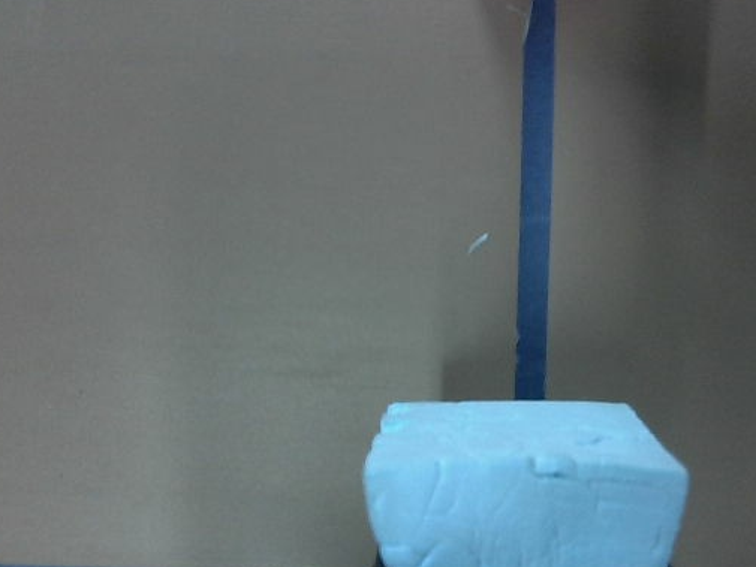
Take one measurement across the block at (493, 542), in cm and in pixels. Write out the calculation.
Real size ≈ 5.6 cm
Endpoints: (378, 542), (672, 542)
Apparent size = 672 - 378 = 294 px
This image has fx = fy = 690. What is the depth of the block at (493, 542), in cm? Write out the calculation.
Depth = focal length · real size / apparent size = 690 · 5.6 / 294 = 13.1 cm
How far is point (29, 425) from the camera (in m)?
0.224
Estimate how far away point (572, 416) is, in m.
0.159
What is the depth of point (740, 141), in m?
0.217
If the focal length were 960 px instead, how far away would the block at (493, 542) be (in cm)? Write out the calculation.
Depth = focal length · real size / apparent size = 960 · 5.6 / 294 = 18.3 cm
